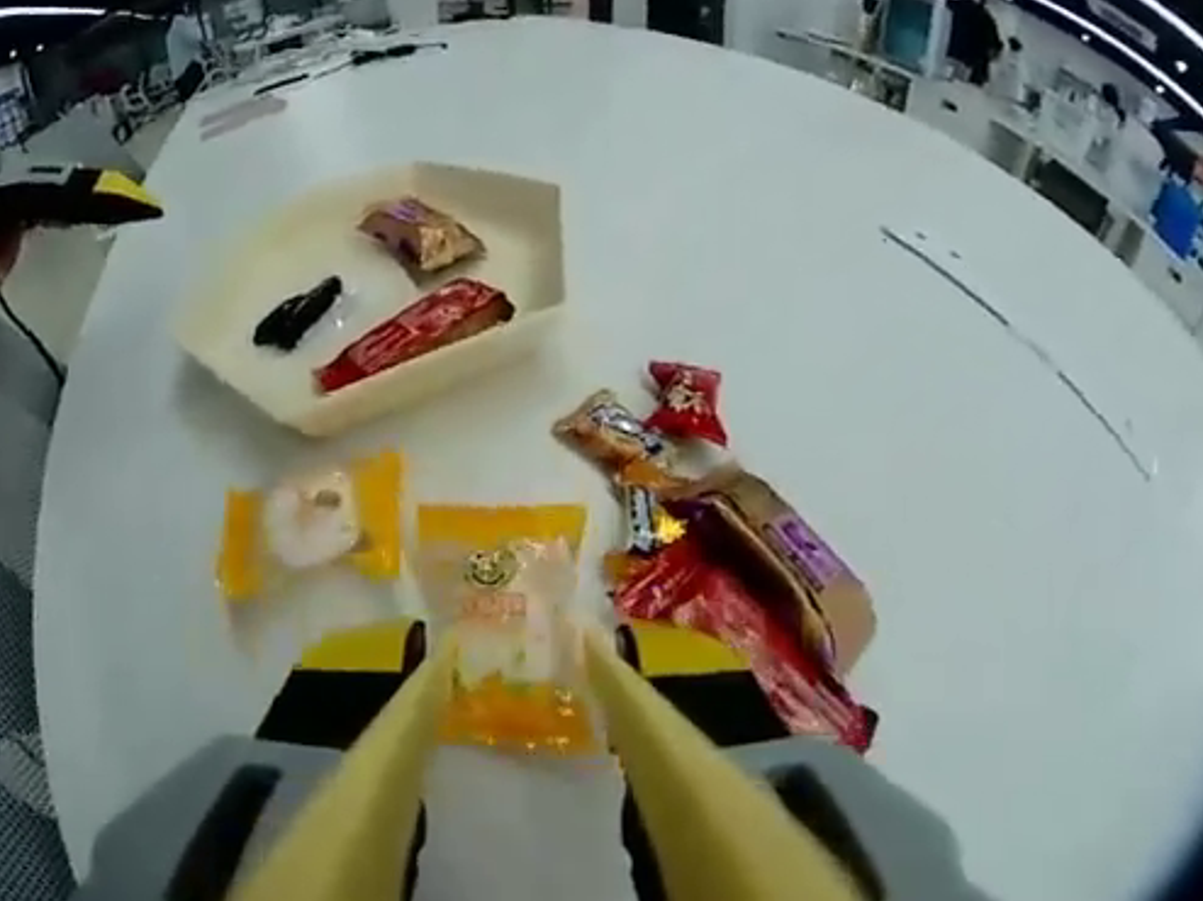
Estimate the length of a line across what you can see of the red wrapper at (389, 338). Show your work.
Actual span ≈ 8.6 cm
Opposite edges: (320, 368), (499, 292)
Apparent span = √((499 - 320)² + (368 - 292)²) = 194 px
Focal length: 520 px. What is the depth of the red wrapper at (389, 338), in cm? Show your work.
Depth = focal length × actual span / apparent span = 520 × 8.6 / 194 = 23.1 cm
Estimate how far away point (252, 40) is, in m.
3.863
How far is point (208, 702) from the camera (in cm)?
12.6
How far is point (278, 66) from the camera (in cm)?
98.6
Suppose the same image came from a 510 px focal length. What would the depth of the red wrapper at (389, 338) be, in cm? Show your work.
Depth = focal length × actual span / apparent span = 510 × 8.6 / 194 = 22.6 cm
